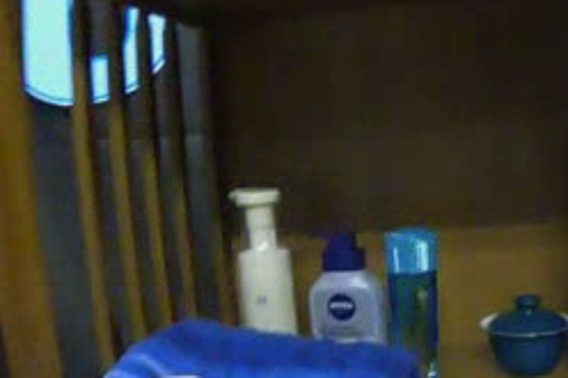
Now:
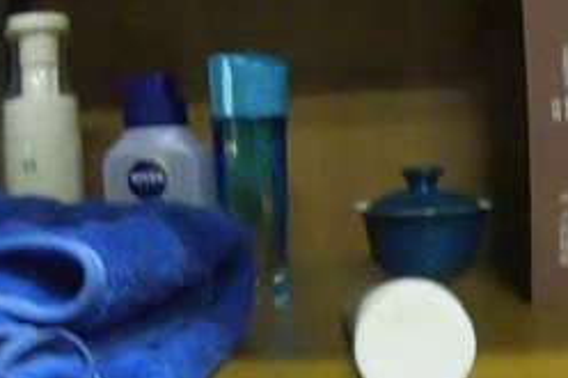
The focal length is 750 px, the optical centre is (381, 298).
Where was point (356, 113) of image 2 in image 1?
[475, 242]
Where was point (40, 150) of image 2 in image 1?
[268, 289]
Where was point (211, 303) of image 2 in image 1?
out of view
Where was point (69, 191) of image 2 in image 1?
[289, 317]
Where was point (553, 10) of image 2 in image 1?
out of view
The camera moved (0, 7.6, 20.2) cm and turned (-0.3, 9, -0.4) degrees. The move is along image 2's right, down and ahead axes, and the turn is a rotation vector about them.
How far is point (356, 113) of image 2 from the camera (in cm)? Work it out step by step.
Same point in image 1: (475, 242)
Lens distortion: too large to triangulate
Estimated depth ≈ 48.1 cm
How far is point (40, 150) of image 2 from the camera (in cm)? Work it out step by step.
Same point in image 1: (268, 289)
Lens distortion: too large to triangulate
Estimated depth ≈ 36.1 cm
